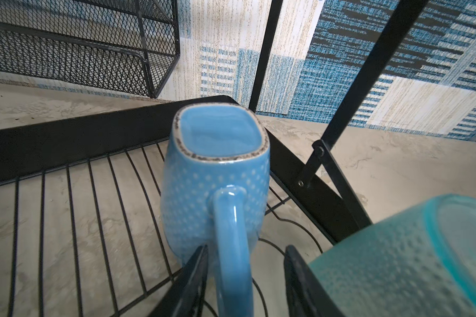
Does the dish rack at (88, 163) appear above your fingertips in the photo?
Yes.
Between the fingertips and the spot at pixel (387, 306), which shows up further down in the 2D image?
In the 2D image, the spot at pixel (387, 306) appears further down.
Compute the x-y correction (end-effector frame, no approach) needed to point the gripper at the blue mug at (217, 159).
It needs 14mm left and 50mm up.
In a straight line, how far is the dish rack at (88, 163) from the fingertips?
Approximately 205mm.
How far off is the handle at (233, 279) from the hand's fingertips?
About 16mm straight-line.
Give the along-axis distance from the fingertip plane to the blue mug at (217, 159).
Still 9mm.
